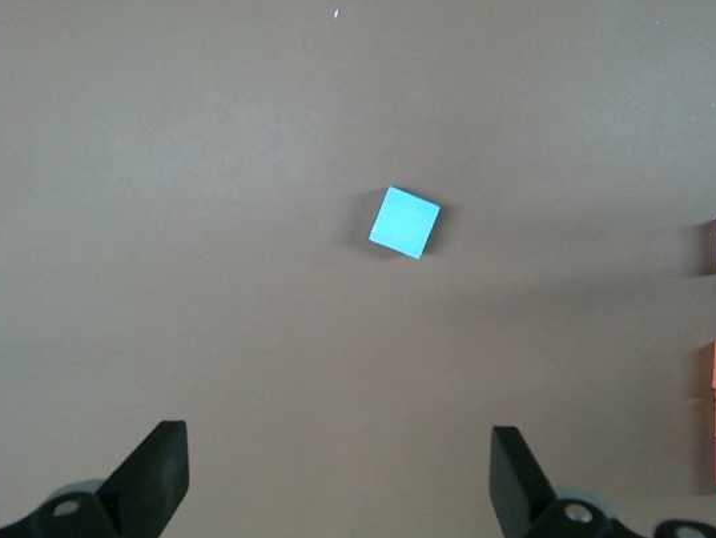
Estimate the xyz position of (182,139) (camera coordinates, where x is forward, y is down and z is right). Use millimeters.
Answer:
(609, -153, -206)

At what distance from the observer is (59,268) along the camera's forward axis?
2.122 ft

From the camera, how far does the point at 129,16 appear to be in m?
0.589

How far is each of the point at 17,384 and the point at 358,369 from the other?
0.442 m

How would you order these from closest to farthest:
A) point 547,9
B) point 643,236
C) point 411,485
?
point 547,9
point 643,236
point 411,485

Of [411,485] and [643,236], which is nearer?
[643,236]

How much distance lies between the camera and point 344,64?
1.914 ft

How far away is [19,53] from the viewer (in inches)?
23.80

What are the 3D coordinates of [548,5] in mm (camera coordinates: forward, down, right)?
(558, -293, 213)

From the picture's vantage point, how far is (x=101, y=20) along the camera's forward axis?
0.592 meters

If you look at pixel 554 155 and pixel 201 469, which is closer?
pixel 554 155

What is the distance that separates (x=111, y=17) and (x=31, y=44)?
0.333 ft

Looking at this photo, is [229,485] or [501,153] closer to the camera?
[501,153]

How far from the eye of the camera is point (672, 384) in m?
0.624

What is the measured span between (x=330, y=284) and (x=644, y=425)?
1.410 feet

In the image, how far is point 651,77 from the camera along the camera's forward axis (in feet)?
1.851

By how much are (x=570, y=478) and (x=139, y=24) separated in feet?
2.495

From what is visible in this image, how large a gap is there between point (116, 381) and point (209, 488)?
0.184 meters

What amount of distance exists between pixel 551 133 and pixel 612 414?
354 mm

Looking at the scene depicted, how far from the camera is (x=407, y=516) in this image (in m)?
0.676

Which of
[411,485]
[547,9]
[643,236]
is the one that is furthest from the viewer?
[411,485]

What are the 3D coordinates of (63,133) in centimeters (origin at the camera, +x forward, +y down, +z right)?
(61.7, -16.1, -35.1)

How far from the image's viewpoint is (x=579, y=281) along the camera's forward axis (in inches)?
23.97
